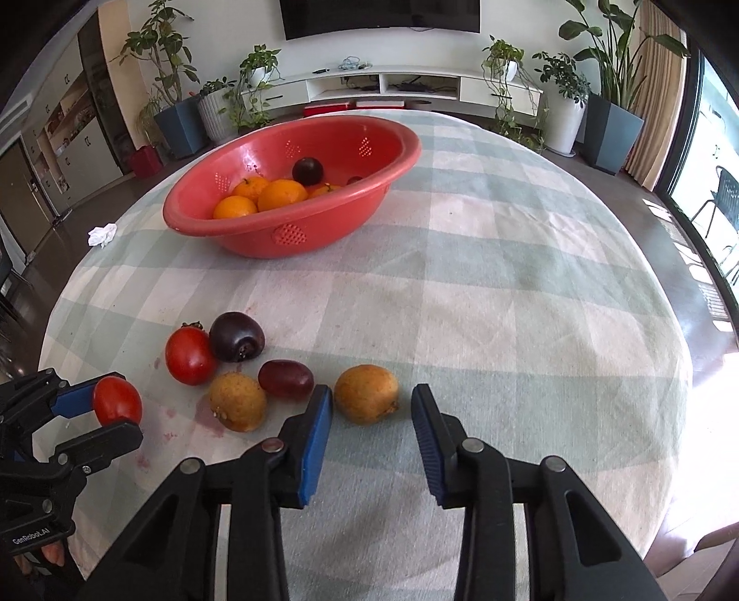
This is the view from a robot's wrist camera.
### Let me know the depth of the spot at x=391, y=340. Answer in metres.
0.145 metres.

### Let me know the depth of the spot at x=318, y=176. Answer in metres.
0.236 metres.

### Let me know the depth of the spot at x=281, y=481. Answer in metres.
0.067 metres.

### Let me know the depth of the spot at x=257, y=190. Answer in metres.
0.200 metres.

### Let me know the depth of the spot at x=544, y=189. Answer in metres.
0.228 metres.

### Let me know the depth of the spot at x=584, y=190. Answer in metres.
0.234 metres.

